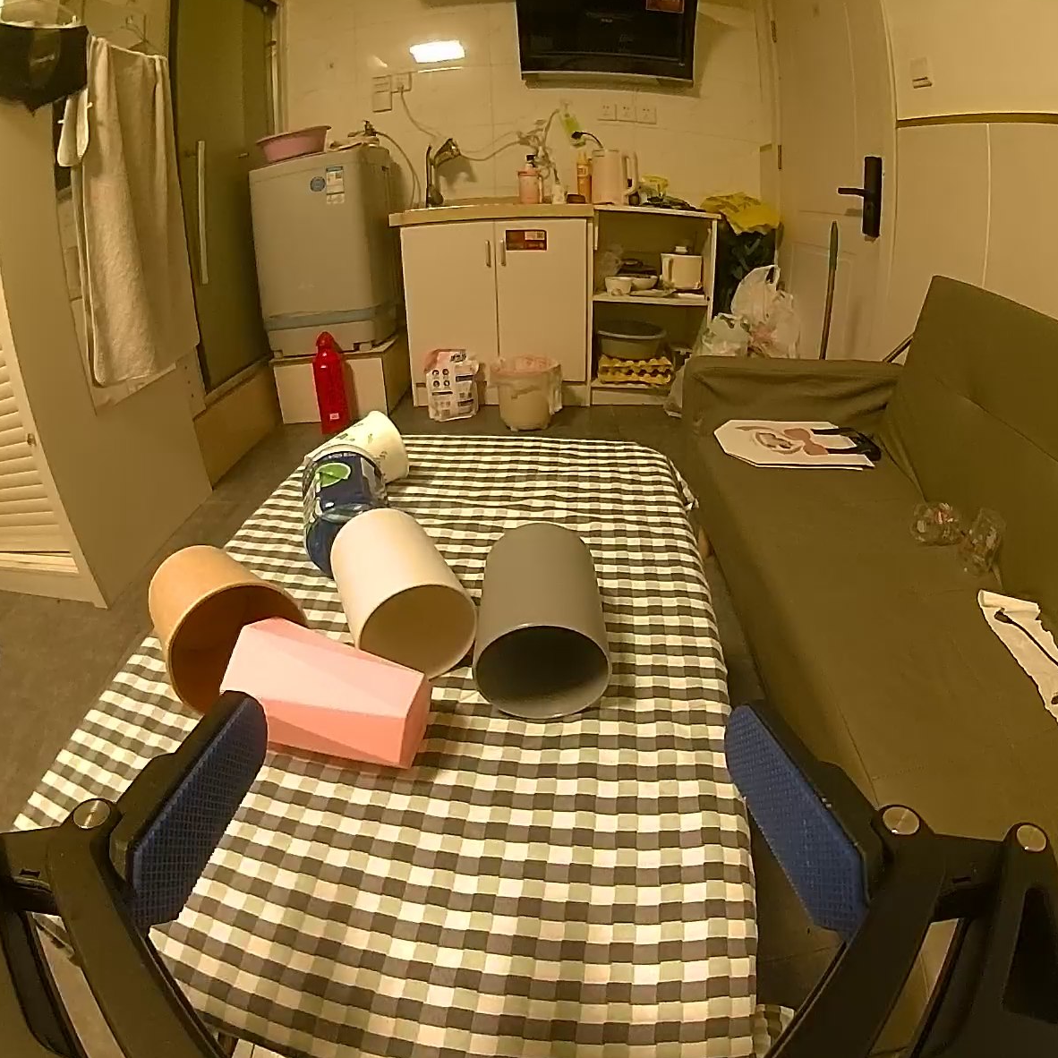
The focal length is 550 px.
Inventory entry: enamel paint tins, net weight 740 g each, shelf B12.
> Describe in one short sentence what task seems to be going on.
A gripper seems to be about to pick up or tidy the containers lying on the table.
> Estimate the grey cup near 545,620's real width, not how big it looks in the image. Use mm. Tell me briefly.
That'd be about 65mm.
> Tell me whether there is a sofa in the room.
Yes, there is.
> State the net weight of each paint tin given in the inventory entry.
Each paint tin has a net weight of 740 g.
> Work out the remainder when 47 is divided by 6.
The remainder is 5.
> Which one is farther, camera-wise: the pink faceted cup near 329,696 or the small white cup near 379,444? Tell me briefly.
That's the small white cup.
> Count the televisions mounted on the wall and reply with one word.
One
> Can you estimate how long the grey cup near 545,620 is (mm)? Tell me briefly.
116mm.
